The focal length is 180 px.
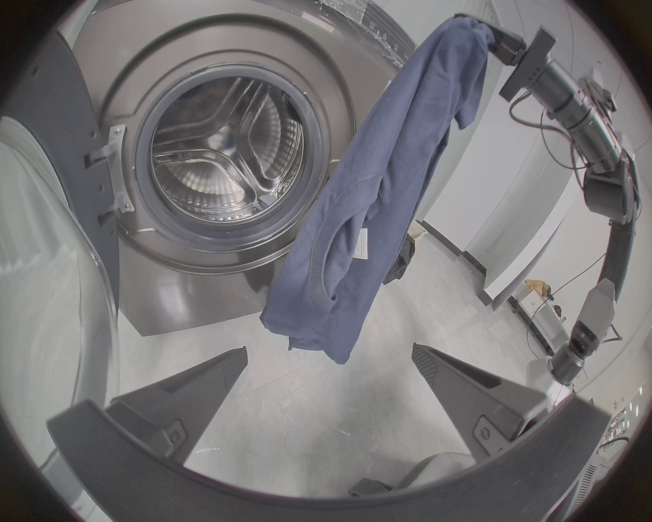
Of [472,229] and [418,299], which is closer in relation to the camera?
[418,299]

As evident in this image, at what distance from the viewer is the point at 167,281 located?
29.5 centimetres

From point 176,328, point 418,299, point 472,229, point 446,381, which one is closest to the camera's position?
point 446,381

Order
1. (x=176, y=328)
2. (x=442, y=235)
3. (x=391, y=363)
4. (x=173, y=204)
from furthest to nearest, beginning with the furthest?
(x=442, y=235) > (x=391, y=363) > (x=176, y=328) > (x=173, y=204)

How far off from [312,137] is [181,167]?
41.1cm

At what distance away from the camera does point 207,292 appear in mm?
381

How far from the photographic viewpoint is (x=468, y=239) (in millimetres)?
1844

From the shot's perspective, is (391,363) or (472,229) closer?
(391,363)

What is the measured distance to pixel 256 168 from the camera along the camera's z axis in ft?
1.721

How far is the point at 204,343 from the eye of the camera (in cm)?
43.3

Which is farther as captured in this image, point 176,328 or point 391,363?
point 391,363

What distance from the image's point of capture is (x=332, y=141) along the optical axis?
0.999 ft

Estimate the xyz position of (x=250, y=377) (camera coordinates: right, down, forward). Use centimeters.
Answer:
(-21.1, 32.8, 41.8)

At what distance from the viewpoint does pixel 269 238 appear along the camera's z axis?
386 mm

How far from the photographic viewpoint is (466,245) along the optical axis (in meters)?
1.891

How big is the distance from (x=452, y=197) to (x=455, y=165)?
411mm

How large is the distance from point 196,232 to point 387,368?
0.725 metres

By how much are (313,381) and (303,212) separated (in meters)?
0.481

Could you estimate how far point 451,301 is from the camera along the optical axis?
110.5 centimetres

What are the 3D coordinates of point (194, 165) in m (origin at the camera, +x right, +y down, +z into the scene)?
(-0.384, -0.278, 0.406)

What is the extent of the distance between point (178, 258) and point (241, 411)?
0.404 metres

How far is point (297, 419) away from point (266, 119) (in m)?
0.868

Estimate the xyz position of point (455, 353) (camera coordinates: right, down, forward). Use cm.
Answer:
(69.7, 49.8, 74.3)
